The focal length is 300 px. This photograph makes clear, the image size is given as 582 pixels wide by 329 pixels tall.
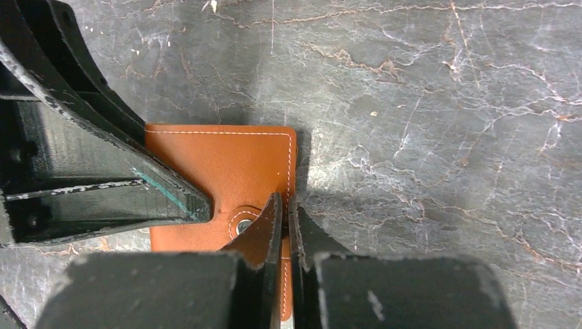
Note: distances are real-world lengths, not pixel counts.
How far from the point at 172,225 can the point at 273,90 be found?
0.303 feet

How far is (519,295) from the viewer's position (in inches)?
4.70

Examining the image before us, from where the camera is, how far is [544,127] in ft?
0.377

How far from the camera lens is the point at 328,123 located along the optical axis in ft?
0.501

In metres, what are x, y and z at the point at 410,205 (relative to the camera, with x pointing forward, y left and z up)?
(0.136, -0.056, -0.018)

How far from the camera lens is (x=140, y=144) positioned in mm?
140

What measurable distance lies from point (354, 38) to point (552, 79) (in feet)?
0.270

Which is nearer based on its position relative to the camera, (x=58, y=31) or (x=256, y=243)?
(x=256, y=243)

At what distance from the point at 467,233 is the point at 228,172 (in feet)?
0.368

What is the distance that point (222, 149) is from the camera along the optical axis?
14.6 cm

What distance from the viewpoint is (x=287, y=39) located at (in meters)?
0.162

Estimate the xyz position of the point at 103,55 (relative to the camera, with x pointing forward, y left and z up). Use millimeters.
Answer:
(230, 146, 86)

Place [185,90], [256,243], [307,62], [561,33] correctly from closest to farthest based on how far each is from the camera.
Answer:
[256,243] → [561,33] → [307,62] → [185,90]

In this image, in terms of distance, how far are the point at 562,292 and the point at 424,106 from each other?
0.090m

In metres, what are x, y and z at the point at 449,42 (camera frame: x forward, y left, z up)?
(0.128, -0.070, 0.054)

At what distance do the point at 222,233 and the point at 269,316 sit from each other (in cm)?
9.8

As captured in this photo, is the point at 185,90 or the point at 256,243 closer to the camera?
the point at 256,243

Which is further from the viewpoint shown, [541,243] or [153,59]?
[153,59]

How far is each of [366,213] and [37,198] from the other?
0.149m

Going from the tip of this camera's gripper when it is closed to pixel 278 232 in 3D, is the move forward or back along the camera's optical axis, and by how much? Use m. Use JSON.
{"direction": "back", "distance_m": 0.051}

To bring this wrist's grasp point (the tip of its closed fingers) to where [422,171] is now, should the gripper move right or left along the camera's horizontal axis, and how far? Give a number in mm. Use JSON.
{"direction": "right", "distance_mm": 62}

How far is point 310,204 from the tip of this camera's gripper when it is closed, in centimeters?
1.6

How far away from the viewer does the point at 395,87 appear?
0.138 metres

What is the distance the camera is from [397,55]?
0.452 ft

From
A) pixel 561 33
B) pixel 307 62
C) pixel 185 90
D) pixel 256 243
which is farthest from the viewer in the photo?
pixel 185 90

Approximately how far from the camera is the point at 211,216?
0.501 feet

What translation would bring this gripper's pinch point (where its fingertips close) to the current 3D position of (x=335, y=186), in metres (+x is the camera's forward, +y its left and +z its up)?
(0.002, -0.025, 0.006)
